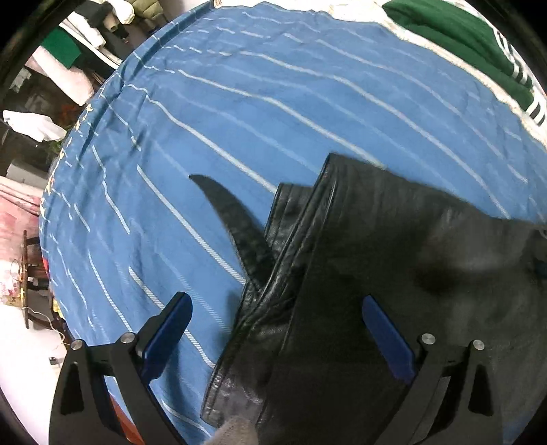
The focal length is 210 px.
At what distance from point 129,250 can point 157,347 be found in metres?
0.135

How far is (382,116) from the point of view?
13.8 cm

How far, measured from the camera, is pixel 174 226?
0.506ft

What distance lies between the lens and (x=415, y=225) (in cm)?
11.9

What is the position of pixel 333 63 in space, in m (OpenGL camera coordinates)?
(0.060, 0.174, -0.159)

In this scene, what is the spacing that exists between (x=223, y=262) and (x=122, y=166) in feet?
0.615

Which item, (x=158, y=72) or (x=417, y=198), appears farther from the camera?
(x=158, y=72)

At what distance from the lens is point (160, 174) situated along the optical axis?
0.172 metres

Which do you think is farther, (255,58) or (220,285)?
(255,58)

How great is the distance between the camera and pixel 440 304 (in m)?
0.104

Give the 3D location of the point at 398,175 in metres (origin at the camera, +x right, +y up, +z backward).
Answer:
(0.087, 0.040, -0.127)

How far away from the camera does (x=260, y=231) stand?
0.137 m

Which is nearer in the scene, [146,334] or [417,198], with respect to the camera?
[146,334]

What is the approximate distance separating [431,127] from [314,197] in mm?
128

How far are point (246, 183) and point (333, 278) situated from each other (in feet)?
0.291

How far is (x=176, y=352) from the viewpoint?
0.421 ft

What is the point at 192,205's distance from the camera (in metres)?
0.154

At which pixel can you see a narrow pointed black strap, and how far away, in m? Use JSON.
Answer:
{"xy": [236, 219], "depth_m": 0.141}
